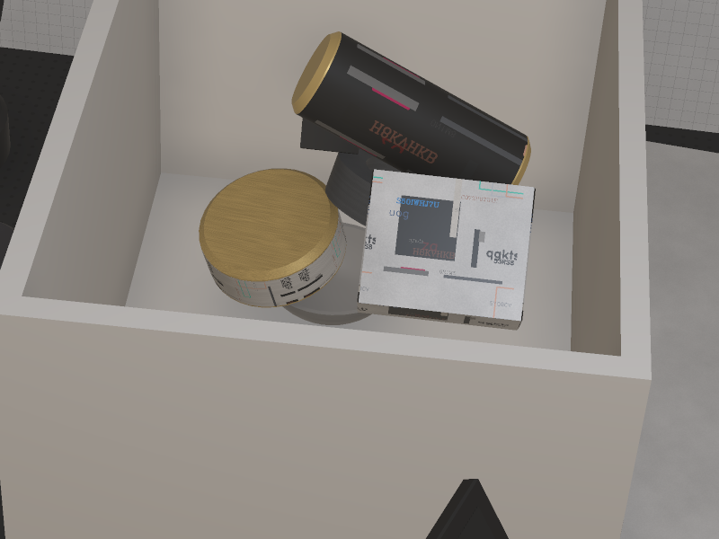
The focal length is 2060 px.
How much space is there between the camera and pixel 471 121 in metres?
1.17

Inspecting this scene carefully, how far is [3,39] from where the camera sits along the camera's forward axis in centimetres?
173.2

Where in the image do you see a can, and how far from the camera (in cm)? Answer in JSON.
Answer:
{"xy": [272, 237], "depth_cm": 121.5}

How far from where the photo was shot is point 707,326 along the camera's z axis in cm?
127.8

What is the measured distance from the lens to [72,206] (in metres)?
1.04

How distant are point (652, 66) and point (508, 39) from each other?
16.61 inches

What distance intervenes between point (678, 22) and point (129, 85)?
593mm

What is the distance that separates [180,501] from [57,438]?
0.07 meters

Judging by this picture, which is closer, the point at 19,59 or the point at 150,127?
the point at 150,127

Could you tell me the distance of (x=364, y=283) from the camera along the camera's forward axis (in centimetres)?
113.6

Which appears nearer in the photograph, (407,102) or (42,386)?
(42,386)

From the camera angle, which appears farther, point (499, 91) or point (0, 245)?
point (499, 91)

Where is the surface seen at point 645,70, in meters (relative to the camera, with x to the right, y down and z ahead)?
(0.232, -0.161, 1.667)

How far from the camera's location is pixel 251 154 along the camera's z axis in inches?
52.93

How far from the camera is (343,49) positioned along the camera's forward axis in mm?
1155

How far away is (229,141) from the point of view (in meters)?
1.34

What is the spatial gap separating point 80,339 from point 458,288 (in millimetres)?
273

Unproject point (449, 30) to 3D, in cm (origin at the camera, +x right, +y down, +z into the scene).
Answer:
(5.6, -14.7, 126.8)
